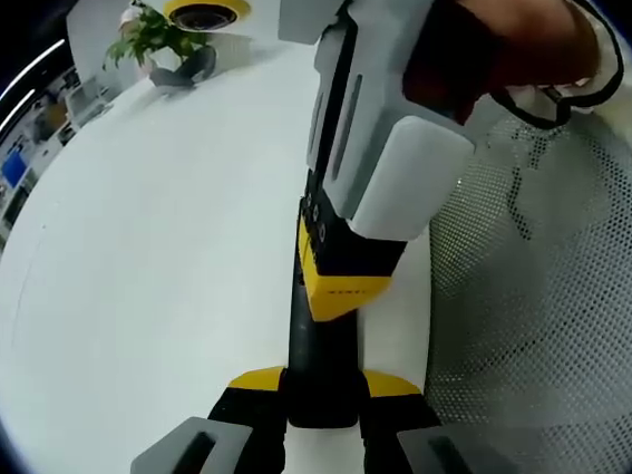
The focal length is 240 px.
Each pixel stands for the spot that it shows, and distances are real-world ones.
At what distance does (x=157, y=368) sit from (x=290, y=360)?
0.326 feet

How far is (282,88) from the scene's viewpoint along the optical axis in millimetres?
334

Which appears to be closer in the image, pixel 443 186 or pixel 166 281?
pixel 443 186

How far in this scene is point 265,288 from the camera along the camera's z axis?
15.1cm

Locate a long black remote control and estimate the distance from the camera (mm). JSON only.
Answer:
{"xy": [317, 345], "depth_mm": 120}

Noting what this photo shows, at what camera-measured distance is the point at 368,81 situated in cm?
3.8

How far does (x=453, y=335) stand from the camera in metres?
0.12

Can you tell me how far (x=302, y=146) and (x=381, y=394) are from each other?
0.23m

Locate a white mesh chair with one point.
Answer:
(548, 322)

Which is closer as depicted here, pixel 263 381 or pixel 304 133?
pixel 263 381

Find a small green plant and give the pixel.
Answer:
(156, 41)

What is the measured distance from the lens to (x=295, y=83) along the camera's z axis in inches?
13.75

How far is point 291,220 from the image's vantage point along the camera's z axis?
181 millimetres

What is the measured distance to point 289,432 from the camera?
100mm

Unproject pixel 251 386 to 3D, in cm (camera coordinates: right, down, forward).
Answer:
(-2.6, 5.9, 7.8)

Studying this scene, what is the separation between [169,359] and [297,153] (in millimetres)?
213

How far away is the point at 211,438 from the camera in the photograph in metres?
0.05

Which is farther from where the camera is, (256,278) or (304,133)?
(304,133)

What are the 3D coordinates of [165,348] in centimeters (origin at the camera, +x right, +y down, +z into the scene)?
(-10.6, 7.5, 12.6)

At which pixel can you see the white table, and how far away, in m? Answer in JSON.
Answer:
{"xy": [147, 244], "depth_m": 0.174}
